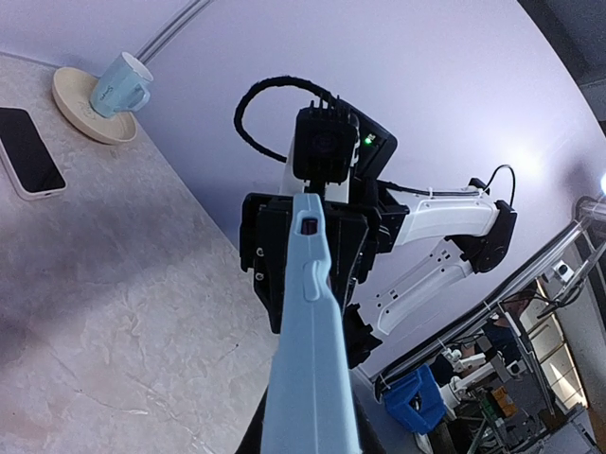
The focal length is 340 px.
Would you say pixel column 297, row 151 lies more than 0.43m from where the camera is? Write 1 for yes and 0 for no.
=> 0
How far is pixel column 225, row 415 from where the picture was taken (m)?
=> Roughly 0.340m.
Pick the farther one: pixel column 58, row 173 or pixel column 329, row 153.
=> Pixel column 58, row 173.
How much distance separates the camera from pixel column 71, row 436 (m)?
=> Roughly 0.176m.
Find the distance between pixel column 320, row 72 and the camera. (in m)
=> Roughly 0.683m.
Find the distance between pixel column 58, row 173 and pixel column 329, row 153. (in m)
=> Roughly 0.349m.
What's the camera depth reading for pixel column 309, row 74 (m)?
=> Roughly 0.687m.
